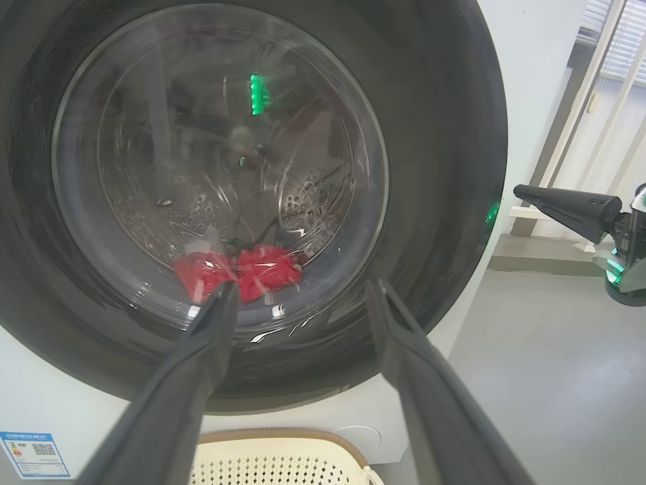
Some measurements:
Which sits in front relative to the camera, the door at (443, 168) or the washer at (6, 377)?
Answer:
the door
Estimate the true distance between the door at (443, 168) and the washer at (6, 377). In millimetres, please.
Answer:
493 millimeters
What's the depth to the point at (573, 374)? In millimetres, please.
Answer:
819 millimeters
Checking: how far is the point at (471, 219) from my camera right now? In millimetres, please.
Answer:
293 millimeters
